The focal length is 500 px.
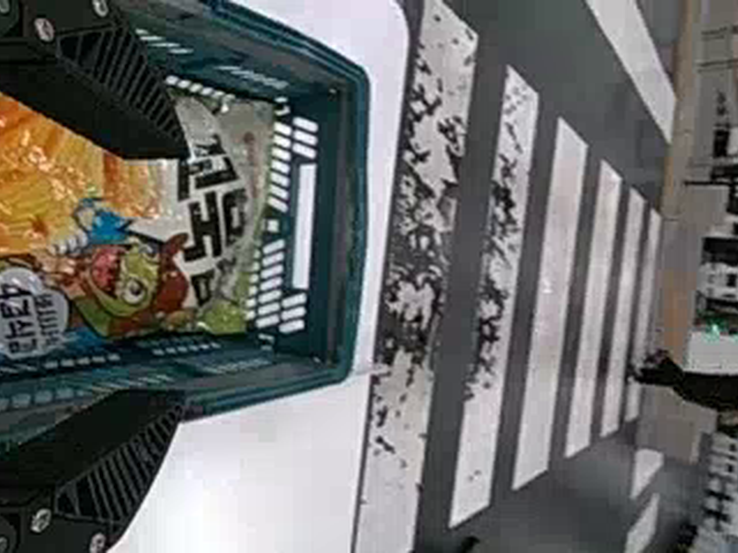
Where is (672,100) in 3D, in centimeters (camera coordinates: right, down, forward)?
(331.1, -193.2, 547.2)

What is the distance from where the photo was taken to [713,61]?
18.646 feet

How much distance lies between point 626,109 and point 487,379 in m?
2.85

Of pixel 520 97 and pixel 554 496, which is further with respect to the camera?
pixel 554 496

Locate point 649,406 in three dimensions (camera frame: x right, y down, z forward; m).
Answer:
(3.203, 1.494, 5.750)

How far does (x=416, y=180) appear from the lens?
1.93m

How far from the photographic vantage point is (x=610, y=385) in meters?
4.51

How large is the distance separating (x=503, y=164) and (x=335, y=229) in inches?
91.36

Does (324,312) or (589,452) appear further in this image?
(589,452)

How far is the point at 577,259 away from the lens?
3494 millimetres

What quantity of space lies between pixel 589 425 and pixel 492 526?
1736 mm

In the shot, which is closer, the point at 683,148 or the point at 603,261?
the point at 603,261

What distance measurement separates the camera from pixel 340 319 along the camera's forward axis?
0.33 metres

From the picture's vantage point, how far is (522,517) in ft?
10.26

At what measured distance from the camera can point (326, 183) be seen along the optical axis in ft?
1.11

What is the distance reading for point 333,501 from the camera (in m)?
0.57

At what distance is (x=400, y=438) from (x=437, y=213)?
92.9 cm
